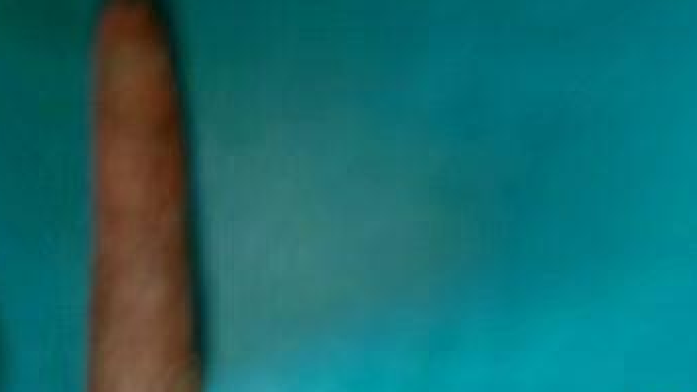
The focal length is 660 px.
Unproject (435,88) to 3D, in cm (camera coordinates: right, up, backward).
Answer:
(1.7, 2.1, -13.2)

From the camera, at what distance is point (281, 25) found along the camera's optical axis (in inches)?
4.87

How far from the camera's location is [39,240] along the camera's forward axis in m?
0.146

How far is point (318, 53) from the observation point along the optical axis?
127 mm

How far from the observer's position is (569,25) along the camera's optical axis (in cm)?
12.7

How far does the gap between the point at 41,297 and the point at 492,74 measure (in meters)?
0.116

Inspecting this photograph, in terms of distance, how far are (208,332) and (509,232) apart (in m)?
0.077

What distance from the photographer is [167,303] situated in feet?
0.449

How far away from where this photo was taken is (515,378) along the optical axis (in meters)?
0.179

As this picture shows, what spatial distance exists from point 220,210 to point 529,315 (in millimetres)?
80

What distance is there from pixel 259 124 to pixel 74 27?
0.131ft

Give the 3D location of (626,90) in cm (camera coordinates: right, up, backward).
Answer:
(5.5, 2.1, -13.5)

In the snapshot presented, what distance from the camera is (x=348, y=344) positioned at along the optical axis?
169mm

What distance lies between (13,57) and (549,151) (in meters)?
0.110

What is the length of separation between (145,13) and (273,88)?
0.028 metres

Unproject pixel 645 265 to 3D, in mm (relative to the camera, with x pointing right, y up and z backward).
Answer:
(69, -16, -159)

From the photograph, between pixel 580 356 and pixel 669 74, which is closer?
pixel 669 74

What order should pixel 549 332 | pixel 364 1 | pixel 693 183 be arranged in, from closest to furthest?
pixel 364 1 < pixel 693 183 < pixel 549 332

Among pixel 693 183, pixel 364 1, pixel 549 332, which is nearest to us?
pixel 364 1

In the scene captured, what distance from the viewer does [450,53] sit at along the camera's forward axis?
0.129 meters

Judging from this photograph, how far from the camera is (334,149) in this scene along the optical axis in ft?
0.453

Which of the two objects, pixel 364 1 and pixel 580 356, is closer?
pixel 364 1
